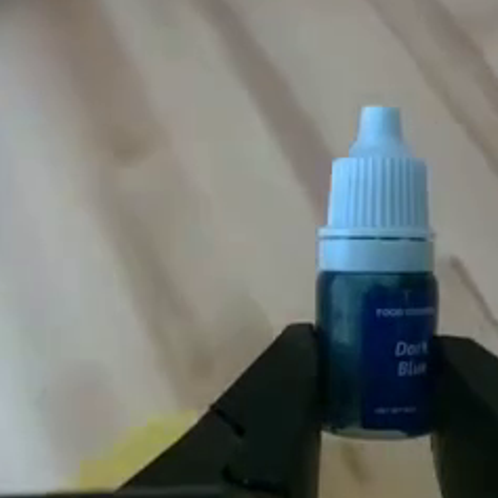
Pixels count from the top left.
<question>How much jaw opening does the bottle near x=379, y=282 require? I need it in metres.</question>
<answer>0.016 m.</answer>
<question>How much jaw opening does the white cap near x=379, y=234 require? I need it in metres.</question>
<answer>0.014 m.</answer>
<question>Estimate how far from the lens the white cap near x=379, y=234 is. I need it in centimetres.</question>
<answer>9.8 cm.</answer>
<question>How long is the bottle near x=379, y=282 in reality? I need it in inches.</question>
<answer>1.9 in.</answer>
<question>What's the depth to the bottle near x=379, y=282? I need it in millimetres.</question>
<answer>96 mm.</answer>
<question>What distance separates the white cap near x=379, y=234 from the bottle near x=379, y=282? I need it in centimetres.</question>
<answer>0.7 cm.</answer>
